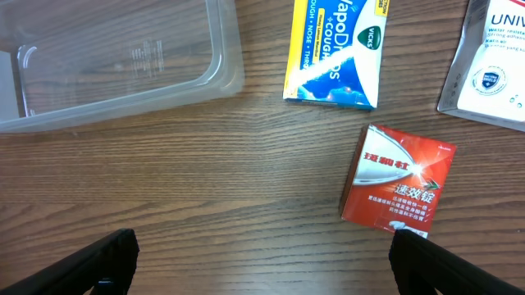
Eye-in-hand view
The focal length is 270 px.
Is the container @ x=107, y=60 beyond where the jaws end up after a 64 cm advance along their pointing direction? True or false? False.
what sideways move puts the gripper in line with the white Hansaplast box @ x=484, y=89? Right: 17 cm.
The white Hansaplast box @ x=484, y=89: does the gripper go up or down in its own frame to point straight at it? Up.
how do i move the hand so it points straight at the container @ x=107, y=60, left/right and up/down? Left: 18 cm, then up: 3 cm.
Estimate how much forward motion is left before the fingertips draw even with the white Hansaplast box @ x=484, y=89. Approximately 13 cm.
